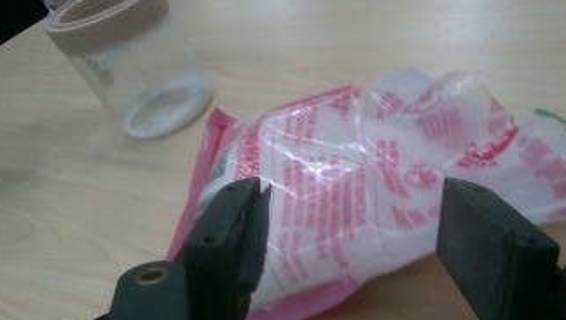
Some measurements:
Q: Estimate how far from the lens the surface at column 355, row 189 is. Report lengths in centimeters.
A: 15.1 centimeters.
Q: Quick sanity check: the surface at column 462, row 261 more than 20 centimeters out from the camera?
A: No.
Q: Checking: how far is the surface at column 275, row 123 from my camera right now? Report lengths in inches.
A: 7.4 inches.
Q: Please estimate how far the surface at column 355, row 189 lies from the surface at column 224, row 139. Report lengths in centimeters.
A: 8.7 centimeters.
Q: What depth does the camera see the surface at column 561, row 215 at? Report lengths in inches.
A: 4.3 inches.
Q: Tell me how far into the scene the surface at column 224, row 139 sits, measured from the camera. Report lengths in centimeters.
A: 20.9 centimeters.
